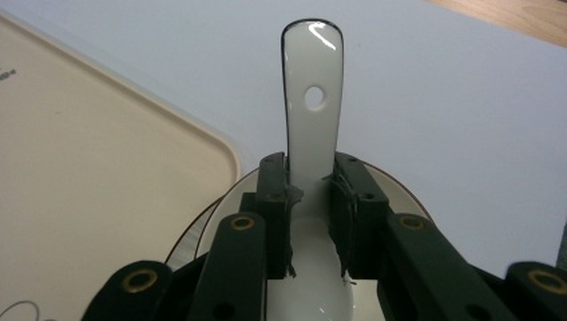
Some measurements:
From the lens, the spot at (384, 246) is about 7.3 centimetres away.
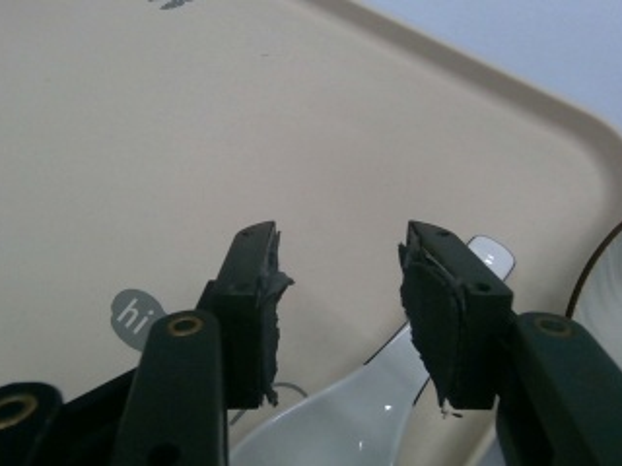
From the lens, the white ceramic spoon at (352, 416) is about 13.6 centimetres away.
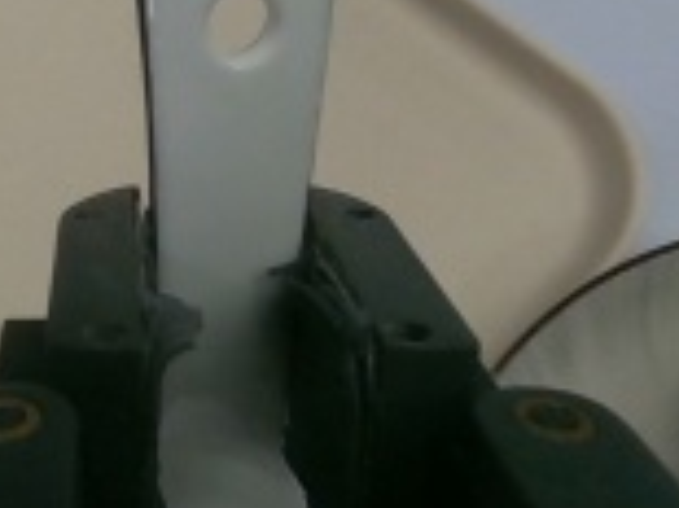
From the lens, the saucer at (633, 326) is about 22.9 centimetres away.
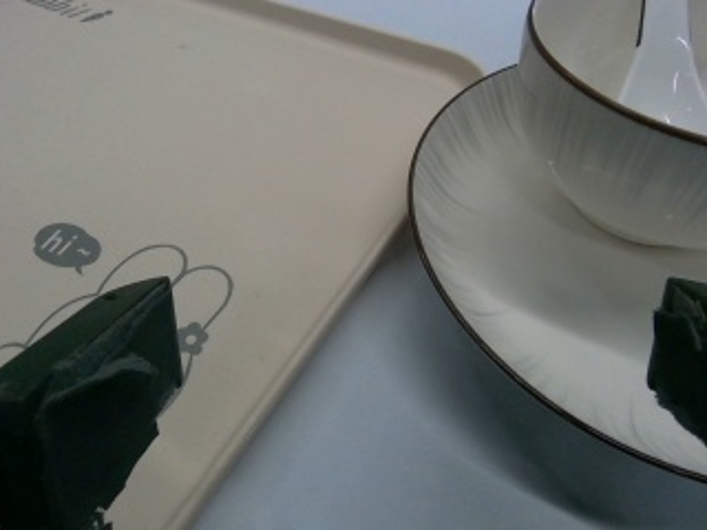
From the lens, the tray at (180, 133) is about 23.2 centimetres away.
